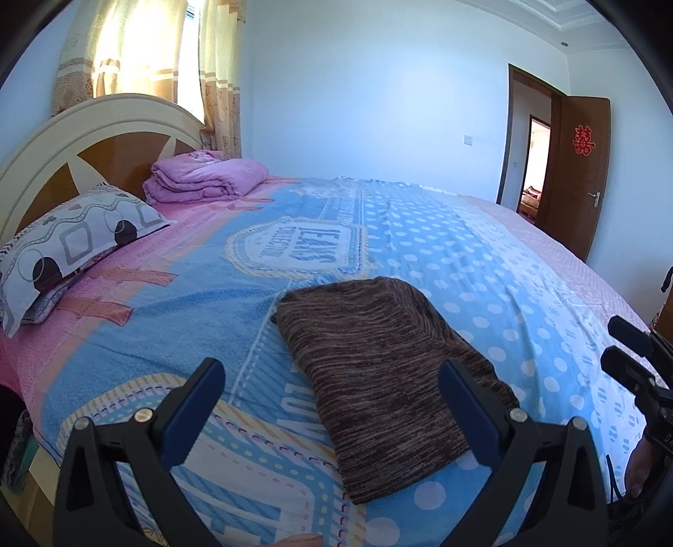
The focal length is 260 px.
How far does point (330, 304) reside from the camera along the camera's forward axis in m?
0.312

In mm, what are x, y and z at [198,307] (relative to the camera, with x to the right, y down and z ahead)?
(-191, 30, 343)

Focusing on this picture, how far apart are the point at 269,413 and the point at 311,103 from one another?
2.487 m

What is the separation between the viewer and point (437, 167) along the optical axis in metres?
2.095

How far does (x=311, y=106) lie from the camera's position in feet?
6.370

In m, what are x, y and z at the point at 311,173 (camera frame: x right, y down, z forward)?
(-0.168, -1.072, 2.268)

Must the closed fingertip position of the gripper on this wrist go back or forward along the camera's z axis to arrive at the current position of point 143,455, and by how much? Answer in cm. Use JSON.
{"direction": "back", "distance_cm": 8.7}

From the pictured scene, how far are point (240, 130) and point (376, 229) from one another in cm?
181.1

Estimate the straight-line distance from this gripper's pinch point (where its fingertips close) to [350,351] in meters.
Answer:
0.124

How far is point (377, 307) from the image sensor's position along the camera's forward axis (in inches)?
12.59

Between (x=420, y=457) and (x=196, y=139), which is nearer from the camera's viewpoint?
(x=420, y=457)

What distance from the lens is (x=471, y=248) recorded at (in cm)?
60.8

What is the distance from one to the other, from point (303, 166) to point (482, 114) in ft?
6.154

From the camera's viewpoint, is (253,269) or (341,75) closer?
(253,269)

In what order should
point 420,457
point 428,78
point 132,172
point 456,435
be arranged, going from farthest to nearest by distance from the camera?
point 428,78 → point 132,172 → point 456,435 → point 420,457

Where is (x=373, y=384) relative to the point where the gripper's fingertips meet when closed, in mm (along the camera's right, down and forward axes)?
(42, 57, 96)

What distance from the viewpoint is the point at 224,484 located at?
153 millimetres

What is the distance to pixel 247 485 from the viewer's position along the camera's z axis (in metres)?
0.158

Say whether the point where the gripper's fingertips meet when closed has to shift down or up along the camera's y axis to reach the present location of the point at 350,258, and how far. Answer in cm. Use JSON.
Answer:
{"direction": "up", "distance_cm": 9.1}

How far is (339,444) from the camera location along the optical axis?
0.577 ft

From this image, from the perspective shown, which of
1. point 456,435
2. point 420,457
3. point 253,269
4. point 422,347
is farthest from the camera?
point 253,269

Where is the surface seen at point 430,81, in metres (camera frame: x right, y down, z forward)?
(0.938, -1.893, 1.666)

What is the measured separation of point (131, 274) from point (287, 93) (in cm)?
232.0

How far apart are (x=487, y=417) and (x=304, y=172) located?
2.493 meters

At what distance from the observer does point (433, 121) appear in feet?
6.162

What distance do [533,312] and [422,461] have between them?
383 millimetres

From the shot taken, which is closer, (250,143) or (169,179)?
(169,179)
